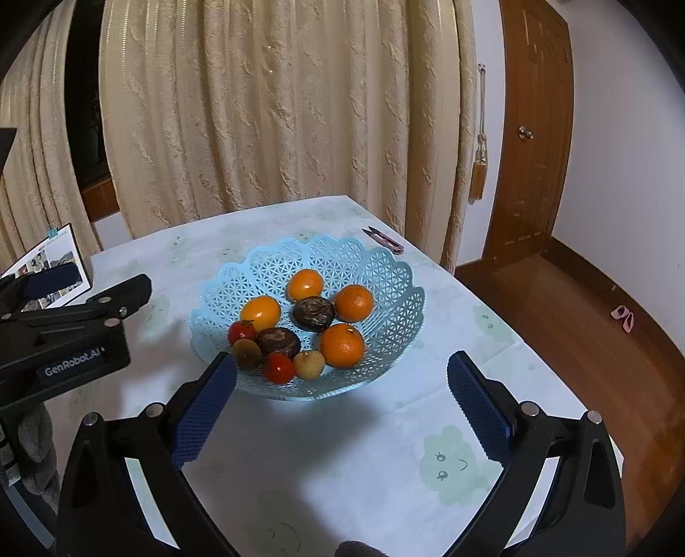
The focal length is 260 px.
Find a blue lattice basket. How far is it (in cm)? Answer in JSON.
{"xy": [343, 262], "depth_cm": 31.1}
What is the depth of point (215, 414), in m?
0.081
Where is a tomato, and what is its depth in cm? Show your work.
Position in the image: (279, 370)
Opposite edges: (265, 363), (294, 374)
Apparent span = √((294 − 265)² + (374 − 363)²) = 31 px
True span ≈ 2.4 cm
Depth = focal length × true span ÷ apparent span = 260 × 2.4 ÷ 31 = 20.1 cm
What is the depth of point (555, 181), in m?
1.355
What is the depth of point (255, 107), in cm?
59.6
